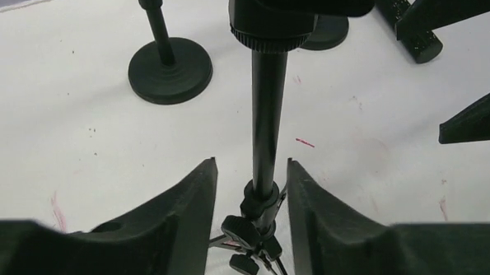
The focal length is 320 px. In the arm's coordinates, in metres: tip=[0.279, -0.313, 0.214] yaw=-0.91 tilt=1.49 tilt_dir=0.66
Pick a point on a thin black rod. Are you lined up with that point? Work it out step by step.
Thin black rod: pixel (268, 66)
Spot straight below the gripper: (251, 168)
Gap right in the picture: about 0.003 m
Gap up in the picture: about -0.003 m
Picture right, in the arm's axes = (cos(yaw), sin(yaw)) = (cos(-0.91), sin(-0.91)) = (0.614, -0.790)
Picture up, in the arm's axes = (-sin(yaw), cos(yaw)) = (0.790, 0.614)
Move = gap right * picture right + gap up * picture up = 0.003 * (0.614, -0.790) + (-0.003) * (0.790, 0.614) = (-0.001, -0.004) m
Target = tip + move = (0.279, -0.313) + (-0.001, -0.004) = (0.278, -0.317) m
Distance to move = sqrt((-0.001)^2 + (-0.004)^2) = 0.004 m
Lined up (within 0.02 m)? 0.004 < 0.02, so yes
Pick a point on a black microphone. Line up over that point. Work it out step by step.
Black microphone: pixel (423, 46)
Spot straight below the gripper: (251, 168)
Gap right in the picture: about 0.234 m
Gap up in the picture: about 0.277 m
Picture right, in the arm's axes = (cos(yaw), sin(yaw)) = (cos(-0.91), sin(-0.91)) = (0.614, -0.790)
Picture up, in the arm's axes = (-sin(yaw), cos(yaw)) = (0.790, 0.614)
Move = gap right * picture right + gap up * picture up = 0.234 * (0.614, -0.790) + 0.277 * (0.790, 0.614) = (0.363, -0.015) m
Target = tip + move = (0.279, -0.313) + (0.363, -0.015) = (0.642, -0.328) m
Distance to move = sqrt(0.363^2 + (-0.015)^2) = 0.363 m
Lined up before moving (within 0.02 m)? 0.363 >= 0.02, so no
